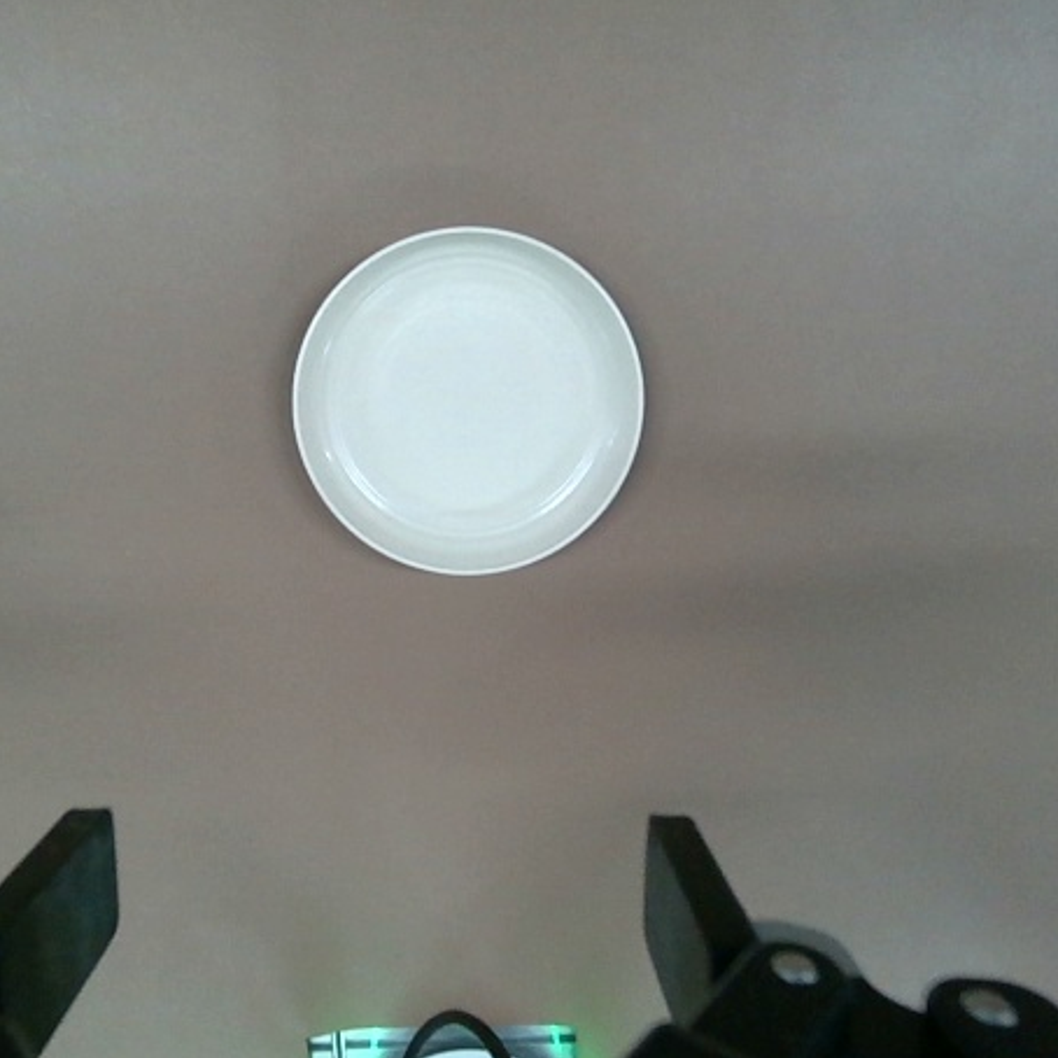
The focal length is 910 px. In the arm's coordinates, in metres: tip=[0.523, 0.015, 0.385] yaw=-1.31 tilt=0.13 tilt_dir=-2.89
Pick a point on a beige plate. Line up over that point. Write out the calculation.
Beige plate: at (471, 404)
Spot straight below the gripper: (424, 451)
Offset right in the image ≈ 0.028 m
Offset up in the image ≈ 0.029 m
Image right, in the arm's axes = (cos(yaw), sin(yaw)) = (cos(-1.31), sin(-1.31)) = (0.258, -0.966)
Image up, in the arm's axes = (-sin(yaw), cos(yaw)) = (0.966, 0.258)
Move = offset right * image right + offset up * image up = 0.028 * (0.258, -0.966) + 0.029 * (0.966, 0.258) = (0.035, -0.020) m
Goal = tip + move = (0.523, 0.015) + (0.035, -0.020) = (0.558, -0.005) m
Length of the move = sqrt(0.035^2 + (-0.020)^2) = 0.040 m
Already lined up (within 0.02 m)? 0.040 >= 0.02, so no
